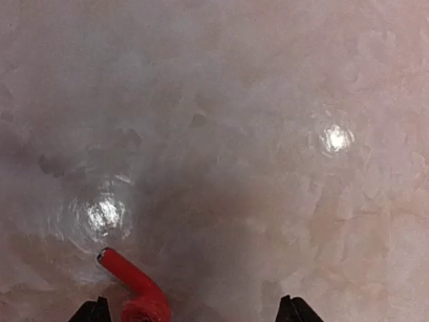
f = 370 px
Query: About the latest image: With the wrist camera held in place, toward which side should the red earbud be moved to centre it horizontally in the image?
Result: right
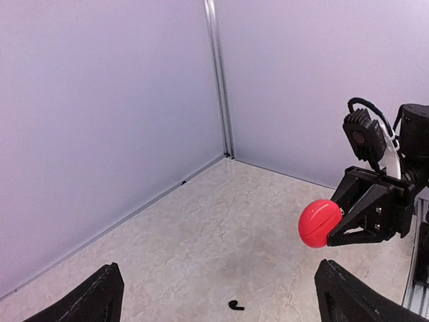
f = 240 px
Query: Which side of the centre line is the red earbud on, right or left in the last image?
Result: right
